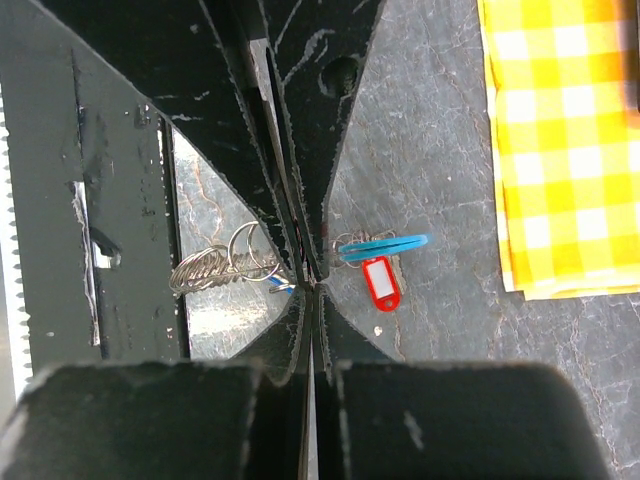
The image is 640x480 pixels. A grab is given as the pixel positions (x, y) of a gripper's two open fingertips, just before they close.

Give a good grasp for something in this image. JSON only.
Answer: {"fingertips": [[365, 296], [401, 214]]}

